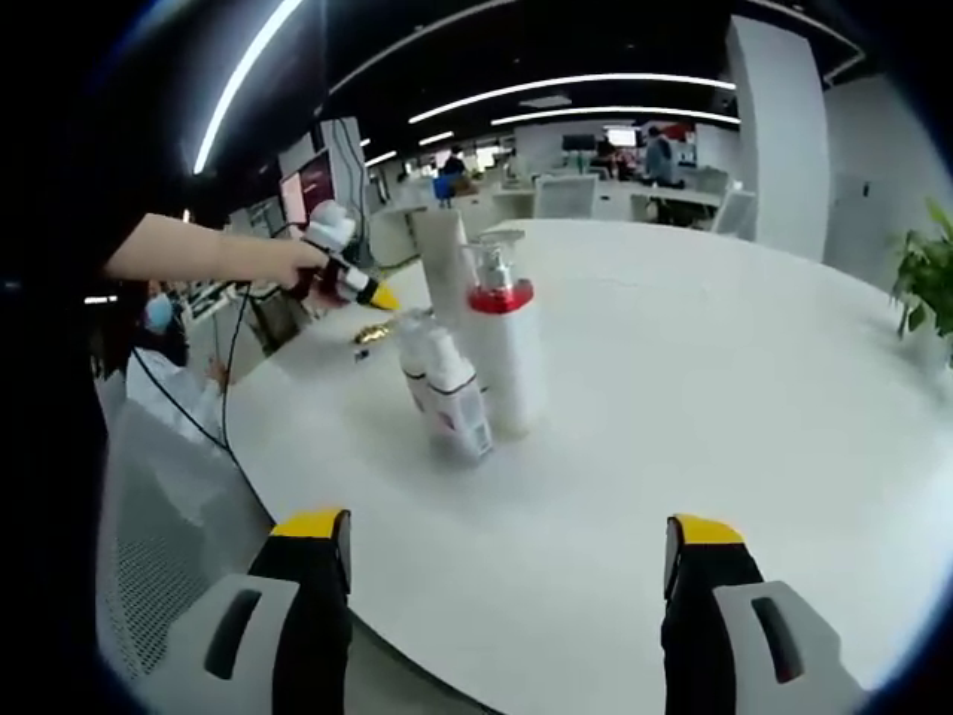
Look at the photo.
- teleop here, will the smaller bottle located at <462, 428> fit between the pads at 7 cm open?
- yep
